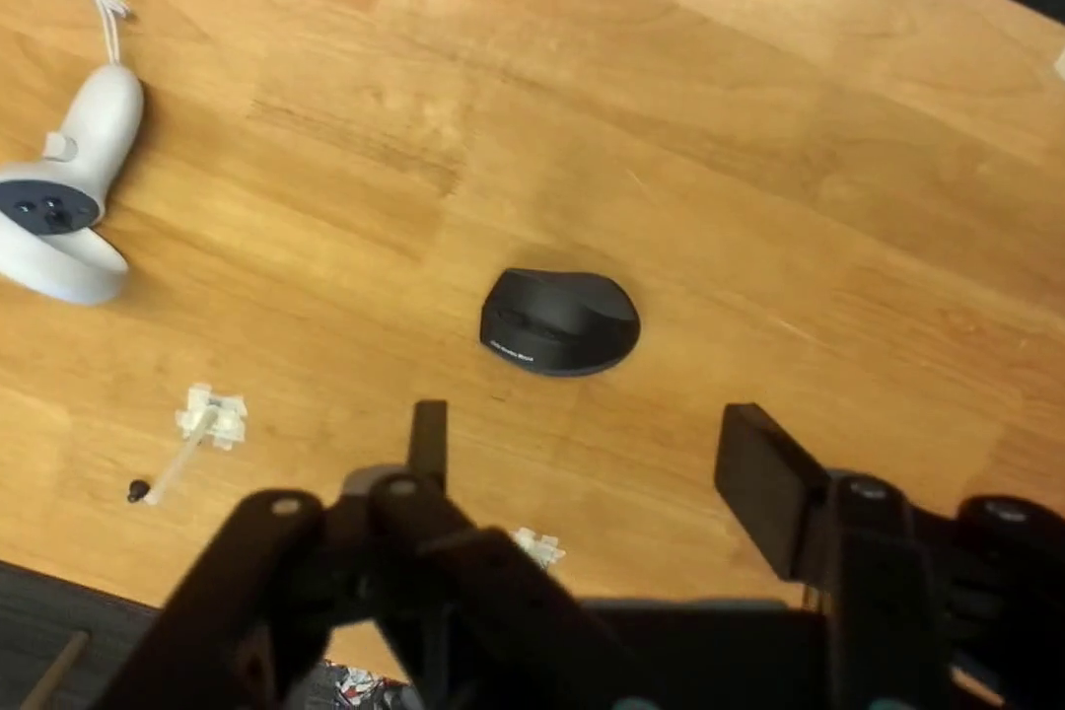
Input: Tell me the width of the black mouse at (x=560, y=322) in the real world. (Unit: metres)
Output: About 0.066 metres.
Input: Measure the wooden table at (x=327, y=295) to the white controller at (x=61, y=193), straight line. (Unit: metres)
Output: About 0.165 metres.
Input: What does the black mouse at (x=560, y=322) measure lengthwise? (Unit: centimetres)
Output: About 10.3 centimetres.
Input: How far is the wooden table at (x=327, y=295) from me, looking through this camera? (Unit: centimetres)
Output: About 48.0 centimetres.
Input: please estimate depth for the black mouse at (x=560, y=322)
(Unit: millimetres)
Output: About 446 millimetres.
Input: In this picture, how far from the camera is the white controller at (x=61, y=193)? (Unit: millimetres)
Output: About 420 millimetres.
